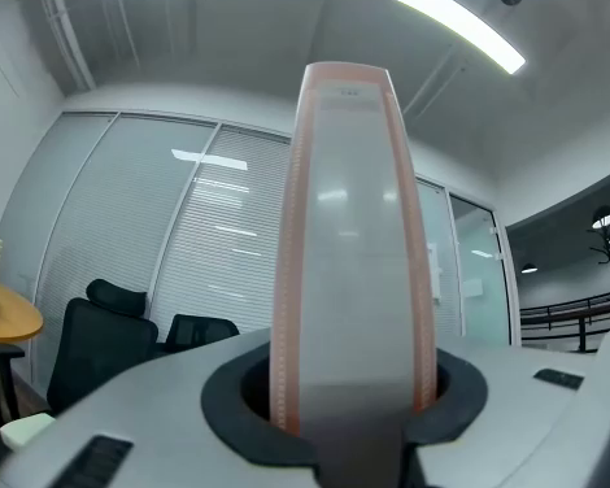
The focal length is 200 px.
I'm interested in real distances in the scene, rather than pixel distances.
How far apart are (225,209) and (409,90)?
2.354 meters

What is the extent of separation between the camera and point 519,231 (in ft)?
5.255

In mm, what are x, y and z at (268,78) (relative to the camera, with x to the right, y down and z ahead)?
(-431, -1620, 1577)

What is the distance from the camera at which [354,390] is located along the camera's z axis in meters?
0.064

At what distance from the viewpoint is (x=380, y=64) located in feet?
4.992

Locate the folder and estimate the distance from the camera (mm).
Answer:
[353, 247], 73 mm

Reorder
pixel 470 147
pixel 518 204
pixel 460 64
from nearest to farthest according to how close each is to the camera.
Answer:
pixel 460 64 → pixel 518 204 → pixel 470 147

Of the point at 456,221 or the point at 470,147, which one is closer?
the point at 456,221

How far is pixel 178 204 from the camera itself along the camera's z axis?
3.759 feet

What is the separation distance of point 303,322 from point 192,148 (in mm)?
1625

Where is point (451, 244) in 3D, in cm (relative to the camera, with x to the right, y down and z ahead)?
(127.2, 2.6, 142.6)

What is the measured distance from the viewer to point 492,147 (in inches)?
73.93

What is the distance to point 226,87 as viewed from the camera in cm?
146.7

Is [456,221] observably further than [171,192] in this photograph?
Yes

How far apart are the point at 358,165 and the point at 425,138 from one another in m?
2.409

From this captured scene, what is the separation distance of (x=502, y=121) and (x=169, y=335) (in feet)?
12.951

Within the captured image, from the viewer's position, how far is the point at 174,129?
1.292m

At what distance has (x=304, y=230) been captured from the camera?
0.252 ft
